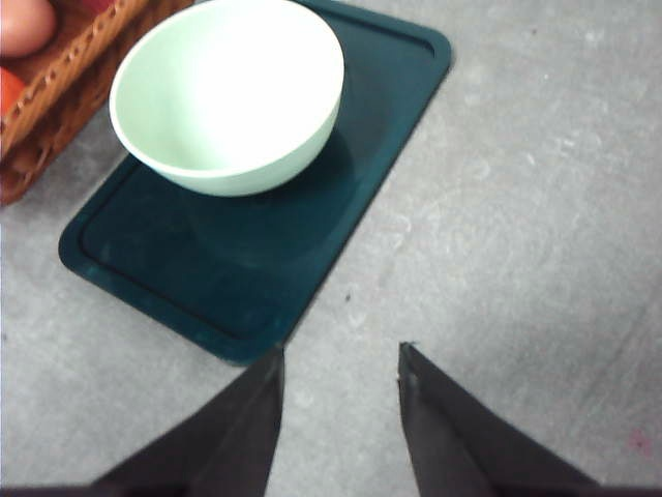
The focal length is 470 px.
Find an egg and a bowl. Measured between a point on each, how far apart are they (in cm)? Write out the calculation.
Egg: pixel (28, 21), depth ≈ 34.5 cm
Bowl: pixel (223, 103), depth ≈ 31.9 cm
Gap across the image ≈ 16.7 cm
Depth gap = 34.5 − 31.9 = 2.6 cm
Total distance = √(gap across the image² + depth gap²) = √(16.7² + 2.6²) = 16.9 cm
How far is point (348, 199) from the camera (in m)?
0.291
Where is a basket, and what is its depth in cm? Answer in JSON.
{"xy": [69, 75], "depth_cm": 28.5}
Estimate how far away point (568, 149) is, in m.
0.295
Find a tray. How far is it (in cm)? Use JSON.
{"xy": [229, 271], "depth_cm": 27.8}
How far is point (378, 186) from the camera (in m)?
0.294
